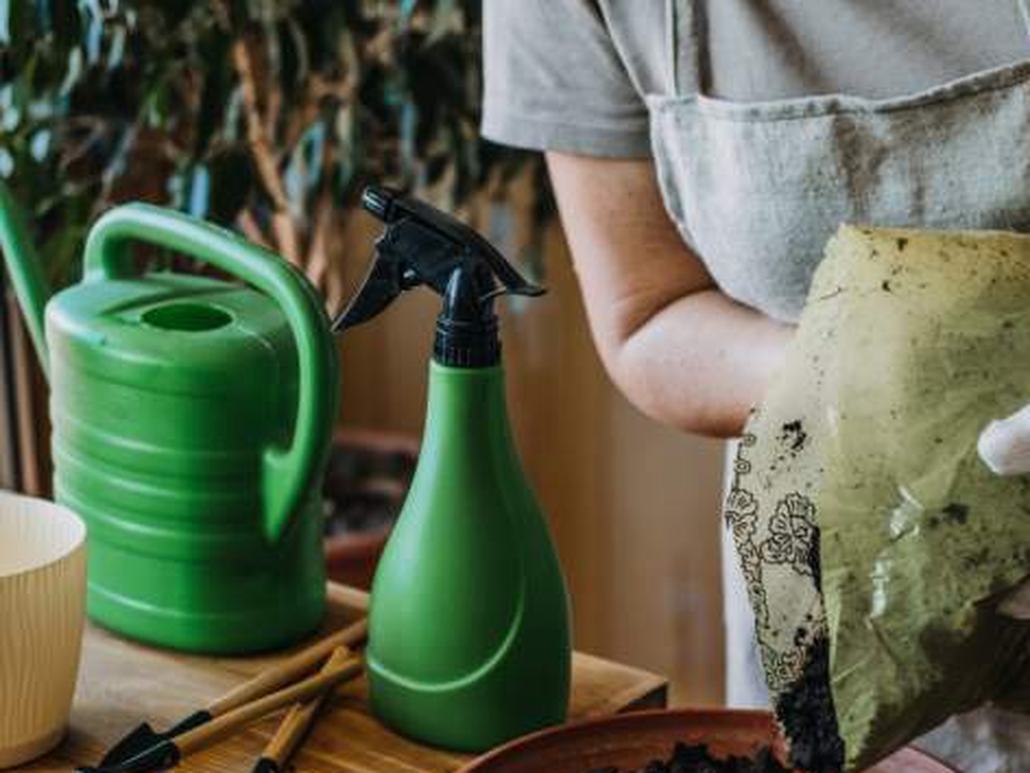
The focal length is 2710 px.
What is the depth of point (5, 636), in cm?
136.3
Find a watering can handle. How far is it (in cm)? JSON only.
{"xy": [291, 304], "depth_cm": 146.9}
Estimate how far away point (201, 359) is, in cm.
147.1
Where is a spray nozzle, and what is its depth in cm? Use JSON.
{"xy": [441, 271], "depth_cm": 138.2}
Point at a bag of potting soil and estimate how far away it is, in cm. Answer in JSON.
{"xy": [932, 509], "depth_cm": 117.5}
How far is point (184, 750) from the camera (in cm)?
137.9
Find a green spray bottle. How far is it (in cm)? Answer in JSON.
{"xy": [461, 514], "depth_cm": 139.5}
